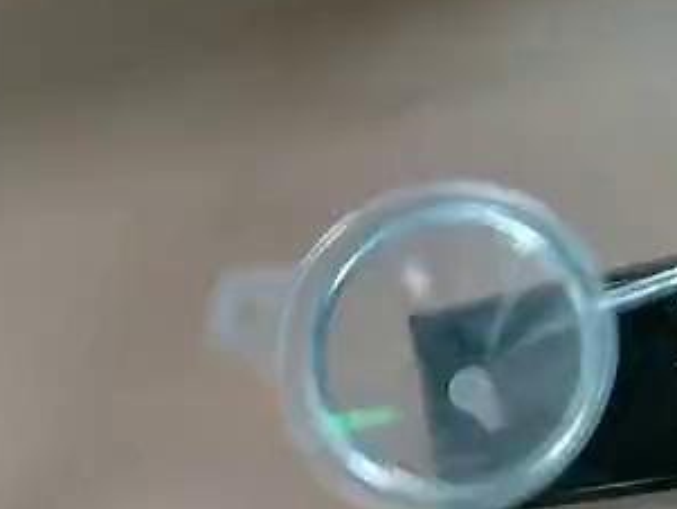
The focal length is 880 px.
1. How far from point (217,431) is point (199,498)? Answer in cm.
4.9 cm
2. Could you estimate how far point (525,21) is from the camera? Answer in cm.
59.8 cm
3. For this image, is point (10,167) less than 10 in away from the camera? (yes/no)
no
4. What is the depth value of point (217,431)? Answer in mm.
597 mm
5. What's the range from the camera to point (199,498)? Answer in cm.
59.0 cm
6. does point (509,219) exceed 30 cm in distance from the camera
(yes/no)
no
